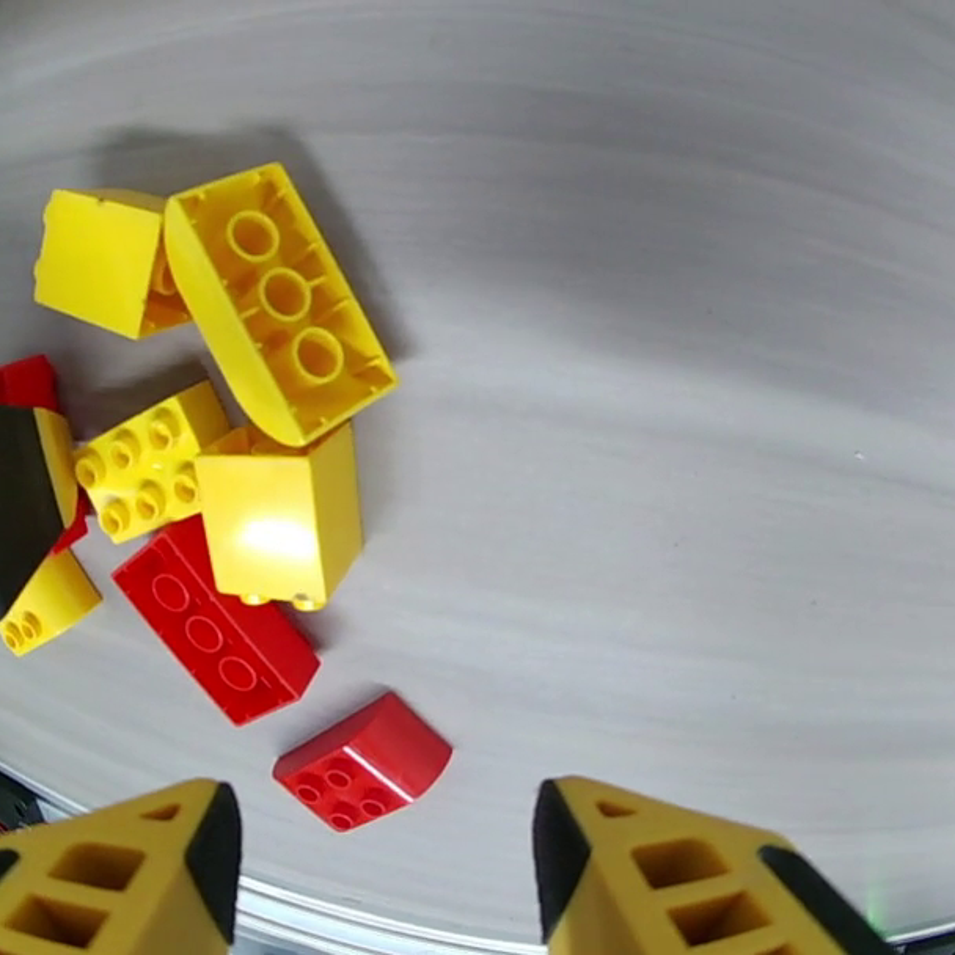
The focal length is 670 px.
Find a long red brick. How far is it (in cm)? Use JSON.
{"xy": [212, 622], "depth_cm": 18.8}
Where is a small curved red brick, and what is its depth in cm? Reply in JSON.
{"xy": [363, 765], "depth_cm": 19.7}
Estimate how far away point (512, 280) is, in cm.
15.3
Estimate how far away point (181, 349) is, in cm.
18.3
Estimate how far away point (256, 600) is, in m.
0.173
